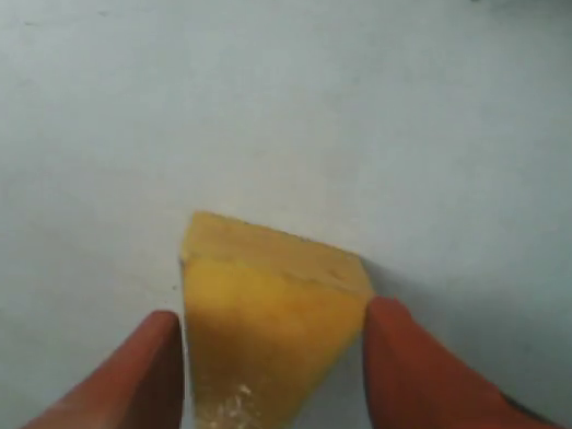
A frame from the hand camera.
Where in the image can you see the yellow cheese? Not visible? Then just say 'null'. column 271, row 327
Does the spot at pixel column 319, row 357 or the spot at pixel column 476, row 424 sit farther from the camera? The spot at pixel column 319, row 357
